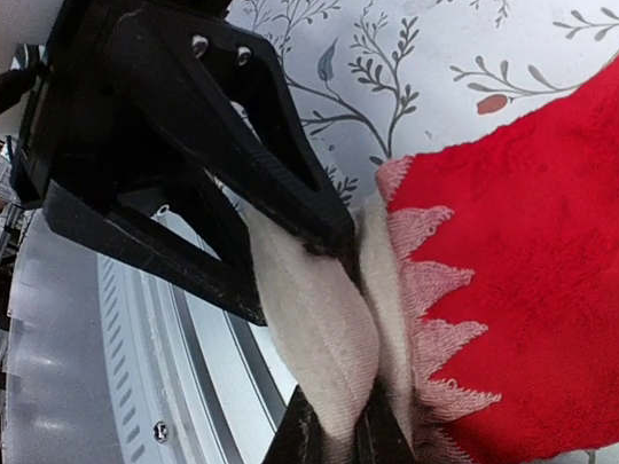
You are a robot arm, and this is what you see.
What left/right and up/down correction puts the red knit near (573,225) dead ahead of the jaws? Roughly is fine.
Answer:
2 inches right, 2 inches up.
Distance, please: fingertips to the floral cloth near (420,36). Roughly is fine.
Answer:
5 inches.
